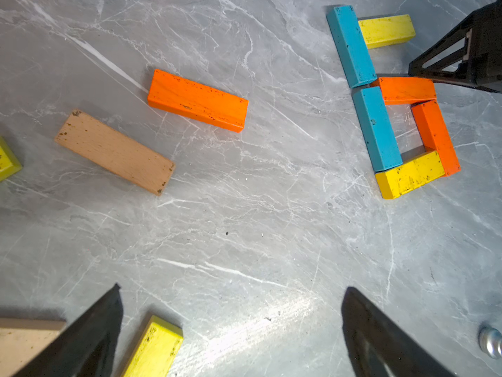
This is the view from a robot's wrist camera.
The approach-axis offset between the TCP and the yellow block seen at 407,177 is 6.7 in.
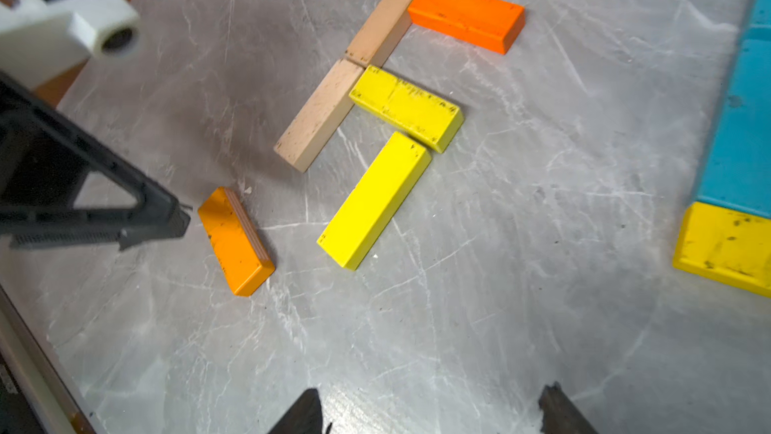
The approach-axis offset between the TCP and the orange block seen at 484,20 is 8.3 in.
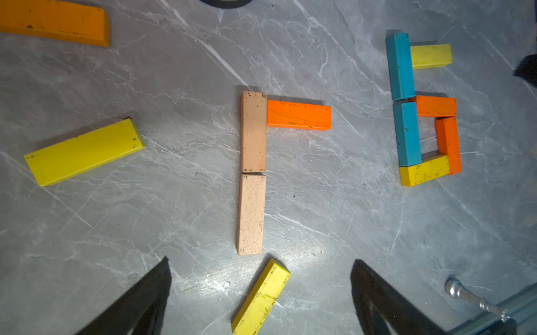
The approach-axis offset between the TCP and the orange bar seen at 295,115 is 6.8 in.
